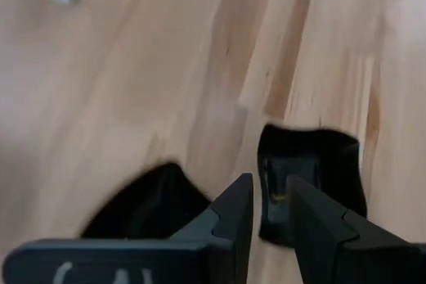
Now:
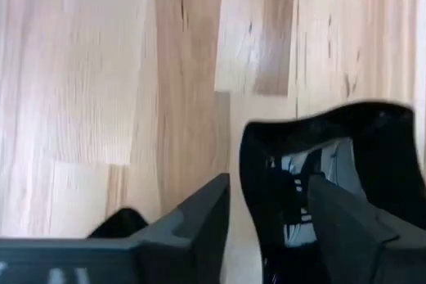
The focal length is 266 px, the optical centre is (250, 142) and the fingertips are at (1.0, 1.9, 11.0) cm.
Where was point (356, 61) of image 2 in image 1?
[326, 113]
